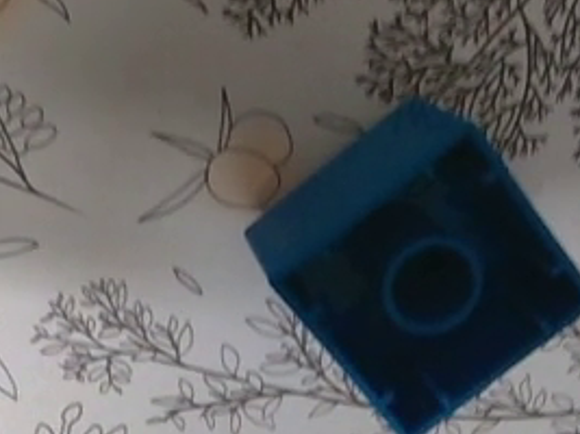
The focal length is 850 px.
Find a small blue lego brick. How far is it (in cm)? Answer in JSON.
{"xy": [409, 254], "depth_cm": 10.8}
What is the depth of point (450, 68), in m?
0.124
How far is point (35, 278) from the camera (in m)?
0.127
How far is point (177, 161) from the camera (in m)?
0.124
